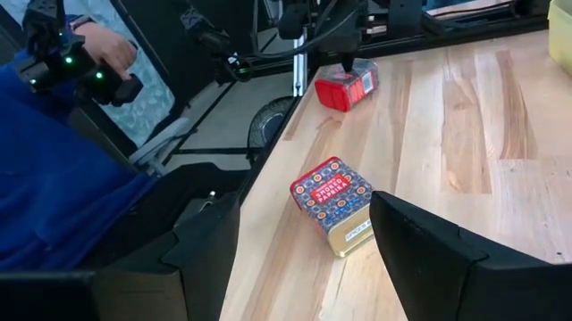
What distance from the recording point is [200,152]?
2230mm

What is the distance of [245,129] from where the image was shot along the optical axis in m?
2.261

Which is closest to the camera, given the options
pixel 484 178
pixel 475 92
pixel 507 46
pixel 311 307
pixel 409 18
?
pixel 311 307

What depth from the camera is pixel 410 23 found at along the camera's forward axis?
357 millimetres

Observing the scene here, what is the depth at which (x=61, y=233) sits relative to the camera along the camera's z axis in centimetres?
62.0

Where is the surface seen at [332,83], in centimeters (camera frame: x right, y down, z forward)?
(7.4, -11.6, 45.0)

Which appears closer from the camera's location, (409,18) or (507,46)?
(409,18)

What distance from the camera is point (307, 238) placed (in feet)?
1.014

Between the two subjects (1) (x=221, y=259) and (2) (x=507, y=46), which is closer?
(1) (x=221, y=259)

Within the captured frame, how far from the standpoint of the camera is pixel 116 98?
1.256 feet

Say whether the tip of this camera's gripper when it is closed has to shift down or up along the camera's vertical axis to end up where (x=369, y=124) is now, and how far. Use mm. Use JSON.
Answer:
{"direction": "up", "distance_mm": 67}

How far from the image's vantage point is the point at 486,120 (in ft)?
1.122

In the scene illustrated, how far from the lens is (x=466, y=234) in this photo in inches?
2.93

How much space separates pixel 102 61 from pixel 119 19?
2448 mm

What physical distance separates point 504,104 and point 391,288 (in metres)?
0.273

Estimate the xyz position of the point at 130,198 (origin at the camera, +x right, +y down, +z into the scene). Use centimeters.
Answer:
(-41.1, 10.7, 77.7)

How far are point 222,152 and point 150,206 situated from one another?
1406 mm

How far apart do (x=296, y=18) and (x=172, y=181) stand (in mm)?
560

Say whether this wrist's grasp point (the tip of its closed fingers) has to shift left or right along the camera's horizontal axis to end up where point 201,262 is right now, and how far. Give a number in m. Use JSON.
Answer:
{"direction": "left", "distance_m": 0.030}

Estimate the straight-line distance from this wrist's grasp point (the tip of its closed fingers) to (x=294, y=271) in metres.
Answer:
0.199

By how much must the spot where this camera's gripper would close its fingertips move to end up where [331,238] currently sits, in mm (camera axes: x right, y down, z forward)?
(31, 52, 148)

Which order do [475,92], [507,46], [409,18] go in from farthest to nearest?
[507,46], [475,92], [409,18]

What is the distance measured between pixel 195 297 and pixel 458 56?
1.755ft

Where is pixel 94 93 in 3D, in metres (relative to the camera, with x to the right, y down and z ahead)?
(-0.250, -0.086, 0.379)

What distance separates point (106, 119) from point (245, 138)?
0.945 meters

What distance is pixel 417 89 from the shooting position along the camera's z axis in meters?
0.437

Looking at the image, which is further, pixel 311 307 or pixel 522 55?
pixel 522 55
